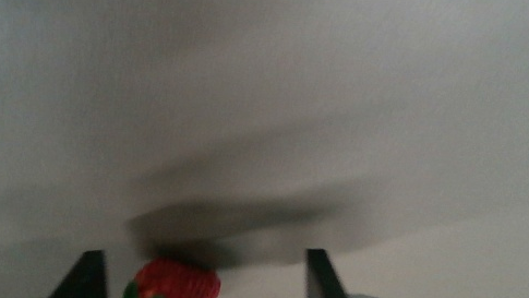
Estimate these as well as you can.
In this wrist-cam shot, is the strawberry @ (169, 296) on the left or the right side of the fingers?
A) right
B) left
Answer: B)
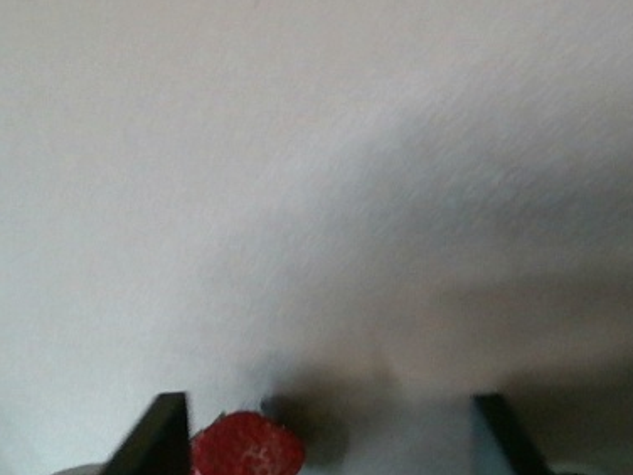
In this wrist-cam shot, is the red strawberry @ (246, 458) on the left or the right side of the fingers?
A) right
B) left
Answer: B)
